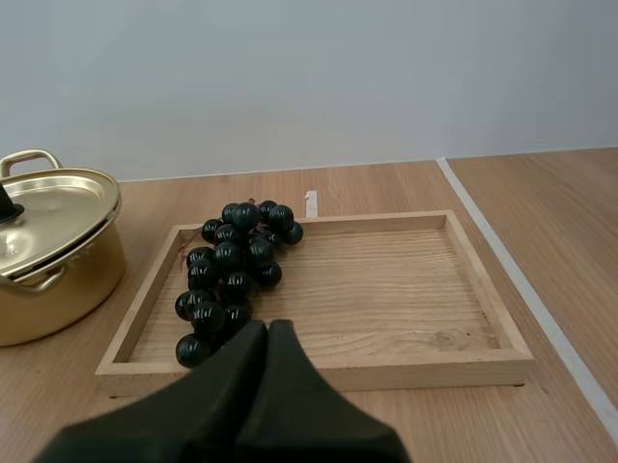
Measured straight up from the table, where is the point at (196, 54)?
About 14.5 cm
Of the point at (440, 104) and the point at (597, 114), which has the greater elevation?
The point at (440, 104)
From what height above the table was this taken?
About 21.6 cm
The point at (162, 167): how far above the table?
About 1.6 cm
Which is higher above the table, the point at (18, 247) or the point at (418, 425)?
The point at (18, 247)
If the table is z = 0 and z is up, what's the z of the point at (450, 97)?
About 7.6 cm
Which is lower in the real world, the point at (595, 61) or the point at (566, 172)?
The point at (566, 172)
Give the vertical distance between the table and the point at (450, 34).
About 14.2 cm
